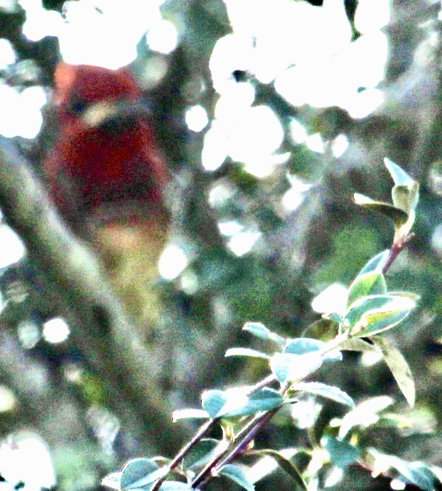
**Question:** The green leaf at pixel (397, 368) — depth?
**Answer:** ~37.9 centimeters

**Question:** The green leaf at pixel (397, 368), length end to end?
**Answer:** ~2.8 centimeters

